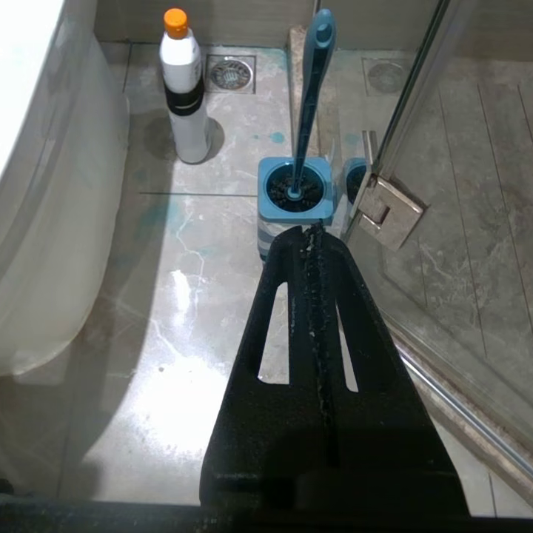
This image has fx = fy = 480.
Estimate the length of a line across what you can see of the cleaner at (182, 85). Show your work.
Actual span ≈ 5.8 cm
Edges: (165, 88), (204, 82)
Apparent span = √((204 − 165)² + (88 − 82)²) = 39 px
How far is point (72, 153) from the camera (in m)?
0.58
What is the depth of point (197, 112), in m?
0.73
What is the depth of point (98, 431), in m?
0.66
